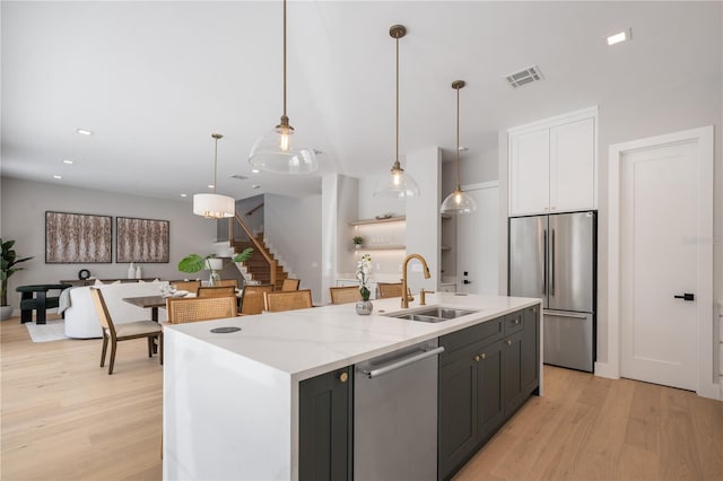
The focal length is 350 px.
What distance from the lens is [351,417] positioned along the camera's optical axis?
1.38 meters

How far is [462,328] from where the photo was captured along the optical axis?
81.3 inches

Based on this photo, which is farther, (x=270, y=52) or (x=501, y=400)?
(x=270, y=52)

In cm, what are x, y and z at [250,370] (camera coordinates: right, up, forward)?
(-41, -48, 130)

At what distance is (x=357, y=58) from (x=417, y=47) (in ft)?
1.66

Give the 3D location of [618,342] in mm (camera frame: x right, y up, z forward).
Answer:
(2707, -1077, 3711)

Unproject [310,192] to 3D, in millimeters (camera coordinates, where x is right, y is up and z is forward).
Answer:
(-1300, 1215, 8914)

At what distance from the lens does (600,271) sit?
3.81 meters

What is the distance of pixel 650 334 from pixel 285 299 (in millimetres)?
3695

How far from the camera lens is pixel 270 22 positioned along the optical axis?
2.57 metres

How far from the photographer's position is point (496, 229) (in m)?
5.33

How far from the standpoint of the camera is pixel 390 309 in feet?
8.37

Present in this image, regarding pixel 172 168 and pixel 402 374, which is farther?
pixel 172 168

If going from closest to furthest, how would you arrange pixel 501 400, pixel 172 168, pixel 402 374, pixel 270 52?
pixel 402 374 → pixel 501 400 → pixel 270 52 → pixel 172 168

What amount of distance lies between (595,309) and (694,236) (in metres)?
1.11

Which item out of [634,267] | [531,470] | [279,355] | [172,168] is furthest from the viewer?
[172,168]

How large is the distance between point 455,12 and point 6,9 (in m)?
3.08

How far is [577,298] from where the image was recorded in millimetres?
3924

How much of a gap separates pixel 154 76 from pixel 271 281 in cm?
644

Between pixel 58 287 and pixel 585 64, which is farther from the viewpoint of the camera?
pixel 58 287

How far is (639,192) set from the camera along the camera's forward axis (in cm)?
367

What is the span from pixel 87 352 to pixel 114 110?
313 centimetres

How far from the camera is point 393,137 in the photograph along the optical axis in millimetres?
4930
